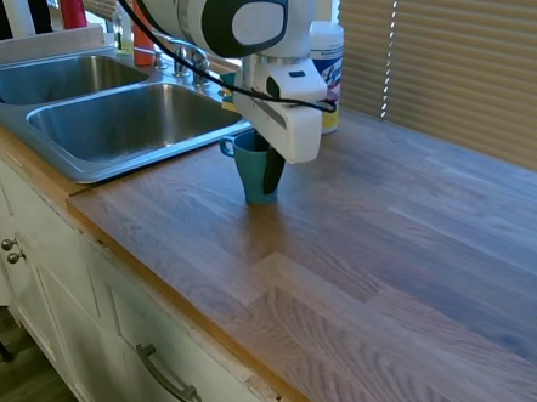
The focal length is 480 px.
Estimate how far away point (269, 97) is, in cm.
60.4
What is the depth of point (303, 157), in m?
0.603
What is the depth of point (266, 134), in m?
0.657
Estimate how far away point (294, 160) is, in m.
0.603
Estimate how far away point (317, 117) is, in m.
0.589
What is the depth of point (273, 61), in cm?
58.3
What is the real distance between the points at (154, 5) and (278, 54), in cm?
15.3
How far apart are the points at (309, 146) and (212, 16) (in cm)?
19.5
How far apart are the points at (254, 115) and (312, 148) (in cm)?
12.3
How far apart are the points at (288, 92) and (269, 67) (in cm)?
4.9
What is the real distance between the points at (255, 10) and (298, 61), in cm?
10.7
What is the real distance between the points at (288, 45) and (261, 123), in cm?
12.3
